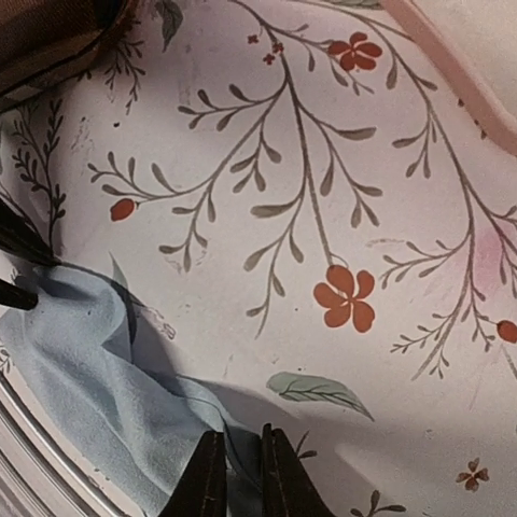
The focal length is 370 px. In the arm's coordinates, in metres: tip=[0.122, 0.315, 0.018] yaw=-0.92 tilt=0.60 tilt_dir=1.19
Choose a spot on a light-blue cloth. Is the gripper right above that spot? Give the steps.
Light-blue cloth: pixel (134, 420)
Spot straight below the gripper: (242, 444)
Error right in the image ≈ -0.034 m
Error up in the image ≈ 0.003 m
Image right, in the arm's axes = (cos(yaw), sin(yaw)) = (cos(-0.92), sin(-0.92)) = (0.606, -0.796)
Image up, in the arm's axes = (-sin(yaw), cos(yaw)) = (0.796, 0.606)
Move = error right · image right + error up · image up = -0.034 · (0.606, -0.796) + 0.003 · (0.796, 0.606) = (-0.018, 0.029) m
New position = tip + move = (0.122, 0.315) + (-0.018, 0.029) = (0.104, 0.344) m
Distance to move = √((-0.018)² + 0.029²) = 0.034 m
Lined up (within 0.02 m)? 0.034 ≥ 0.02, so no
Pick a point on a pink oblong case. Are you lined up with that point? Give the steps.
Pink oblong case: pixel (512, 67)
Spot straight below the gripper: (242, 444)
Error right in the image ≈ 0.084 m
Error up in the image ≈ 0.104 m
Image right, in the arm's axes = (cos(yaw), sin(yaw)) = (cos(-0.92), sin(-0.92)) = (0.606, -0.796)
Image up, in the arm's axes = (-sin(yaw), cos(yaw)) = (0.796, 0.606)
Move = error right · image right + error up · image up = 0.084 · (0.606, -0.796) + 0.104 · (0.796, 0.606) = (0.134, -0.004) m
New position = tip + move = (0.122, 0.315) + (0.134, -0.004) = (0.256, 0.311) m
Distance to move = √(0.134² + (-0.004)²) = 0.134 m
Lined up (within 0.02 m)? 0.134 ≥ 0.02, so no
